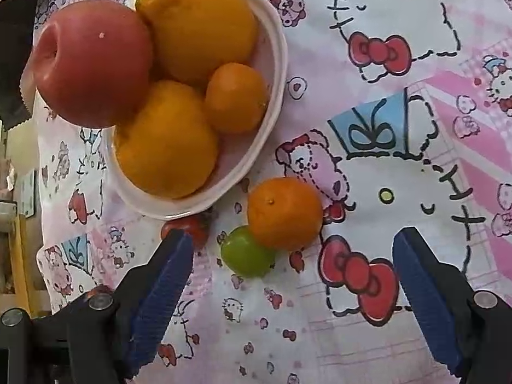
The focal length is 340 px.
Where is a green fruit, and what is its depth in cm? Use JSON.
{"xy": [249, 260], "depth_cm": 20.0}
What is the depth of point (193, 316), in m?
0.224
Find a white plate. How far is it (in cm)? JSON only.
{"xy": [240, 151], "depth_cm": 22.6}
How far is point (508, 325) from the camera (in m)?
0.060
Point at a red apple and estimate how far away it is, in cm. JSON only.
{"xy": [91, 59], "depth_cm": 15.6}
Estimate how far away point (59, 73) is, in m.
0.151
